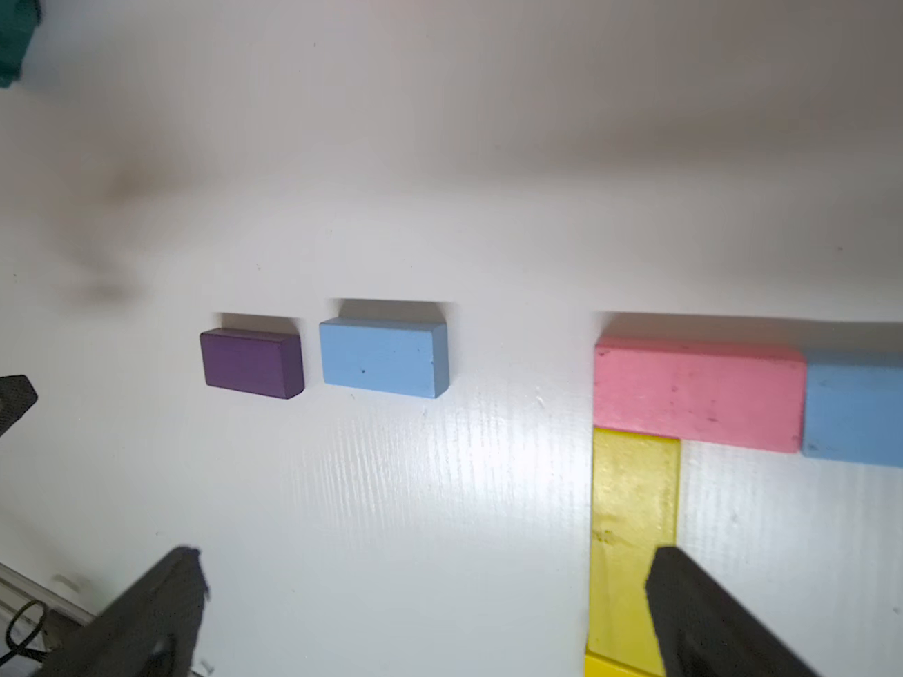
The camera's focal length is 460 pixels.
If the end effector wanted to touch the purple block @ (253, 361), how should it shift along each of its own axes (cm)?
left by 8.5 cm, down by 3.7 cm, forward by 14.1 cm

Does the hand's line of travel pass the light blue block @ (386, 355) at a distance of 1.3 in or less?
yes

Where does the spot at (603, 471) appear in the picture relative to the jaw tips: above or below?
above

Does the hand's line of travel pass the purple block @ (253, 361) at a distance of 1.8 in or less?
no

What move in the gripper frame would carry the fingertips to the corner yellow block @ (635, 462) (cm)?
right by 7.8 cm, down by 3.0 cm, forward by 6.6 cm

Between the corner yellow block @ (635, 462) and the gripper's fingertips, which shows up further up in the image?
the corner yellow block @ (635, 462)

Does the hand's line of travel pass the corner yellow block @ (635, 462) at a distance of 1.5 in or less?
no

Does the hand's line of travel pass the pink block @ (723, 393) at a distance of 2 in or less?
no

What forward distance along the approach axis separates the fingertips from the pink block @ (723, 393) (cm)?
6.1 cm

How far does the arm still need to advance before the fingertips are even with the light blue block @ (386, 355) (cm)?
11.3 cm

